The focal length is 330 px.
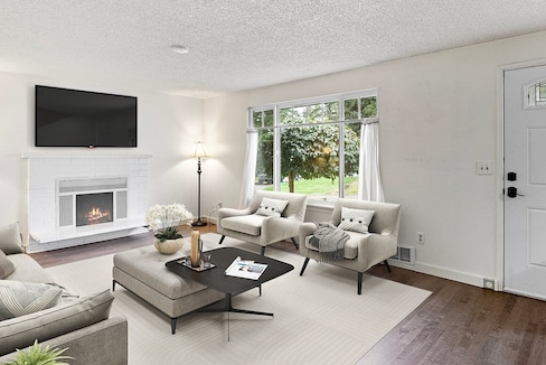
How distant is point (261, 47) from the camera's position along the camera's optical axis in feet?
11.6

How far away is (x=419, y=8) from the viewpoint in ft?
8.26

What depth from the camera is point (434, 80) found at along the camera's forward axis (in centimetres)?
357

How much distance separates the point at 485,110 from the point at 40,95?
5.75m

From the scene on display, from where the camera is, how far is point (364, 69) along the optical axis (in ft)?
13.8

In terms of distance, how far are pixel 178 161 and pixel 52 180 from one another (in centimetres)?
203

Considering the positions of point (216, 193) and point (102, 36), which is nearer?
point (102, 36)

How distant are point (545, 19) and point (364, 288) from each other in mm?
2918

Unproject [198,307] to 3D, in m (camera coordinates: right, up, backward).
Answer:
(-0.59, -1.00, -2.76)

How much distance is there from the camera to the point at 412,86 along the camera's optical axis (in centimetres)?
375

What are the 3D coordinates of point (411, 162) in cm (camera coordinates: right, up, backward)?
(165, 23, -382)

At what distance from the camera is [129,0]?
2.54 m

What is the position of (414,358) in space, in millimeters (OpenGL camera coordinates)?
(953, -1179, -2188)

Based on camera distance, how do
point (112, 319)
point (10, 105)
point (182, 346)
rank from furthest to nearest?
point (10, 105) > point (182, 346) > point (112, 319)

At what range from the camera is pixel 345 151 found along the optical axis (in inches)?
181

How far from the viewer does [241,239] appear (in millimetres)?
4524

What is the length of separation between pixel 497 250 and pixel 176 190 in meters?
5.32

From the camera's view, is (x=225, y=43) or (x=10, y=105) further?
(x=10, y=105)

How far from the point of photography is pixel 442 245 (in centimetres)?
359

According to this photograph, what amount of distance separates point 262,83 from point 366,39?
2.30 m

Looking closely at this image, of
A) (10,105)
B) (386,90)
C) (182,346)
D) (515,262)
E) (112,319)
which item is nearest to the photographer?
(112,319)

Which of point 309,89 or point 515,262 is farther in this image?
point 309,89

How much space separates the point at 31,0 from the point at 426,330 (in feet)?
12.7
